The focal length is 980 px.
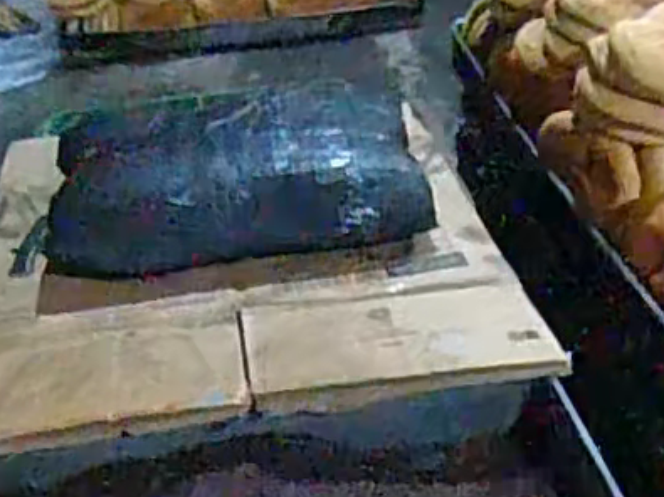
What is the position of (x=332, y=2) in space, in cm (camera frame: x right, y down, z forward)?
(0.0, -53.8, 215.4)

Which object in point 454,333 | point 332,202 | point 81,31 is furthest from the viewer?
point 81,31

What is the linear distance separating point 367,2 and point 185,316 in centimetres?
150.4

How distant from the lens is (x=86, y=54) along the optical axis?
205.7 centimetres

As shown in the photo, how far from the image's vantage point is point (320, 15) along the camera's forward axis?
2.16m

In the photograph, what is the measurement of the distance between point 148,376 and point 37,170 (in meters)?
0.39

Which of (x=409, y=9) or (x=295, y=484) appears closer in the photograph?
(x=295, y=484)

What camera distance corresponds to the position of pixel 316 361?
29.58 inches

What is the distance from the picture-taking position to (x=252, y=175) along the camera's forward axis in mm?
881

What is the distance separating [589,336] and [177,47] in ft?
4.13

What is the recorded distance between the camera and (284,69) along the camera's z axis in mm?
2174

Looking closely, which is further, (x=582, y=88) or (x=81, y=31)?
(x=81, y=31)

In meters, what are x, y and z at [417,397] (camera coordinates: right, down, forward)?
(0.063, 0.109, 0.721)

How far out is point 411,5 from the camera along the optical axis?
2.17 meters

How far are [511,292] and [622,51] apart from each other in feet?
1.02

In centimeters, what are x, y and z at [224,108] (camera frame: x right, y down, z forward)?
(-10.3, -13.4, 93.6)

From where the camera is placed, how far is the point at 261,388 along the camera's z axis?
73.1 cm

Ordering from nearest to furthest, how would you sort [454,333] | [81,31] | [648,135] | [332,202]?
[454,333], [332,202], [648,135], [81,31]

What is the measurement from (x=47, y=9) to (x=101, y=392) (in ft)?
4.87

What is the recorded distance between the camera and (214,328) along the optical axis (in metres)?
0.78

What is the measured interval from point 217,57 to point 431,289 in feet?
4.70

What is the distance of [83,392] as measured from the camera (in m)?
0.72

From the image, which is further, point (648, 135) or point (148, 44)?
point (148, 44)
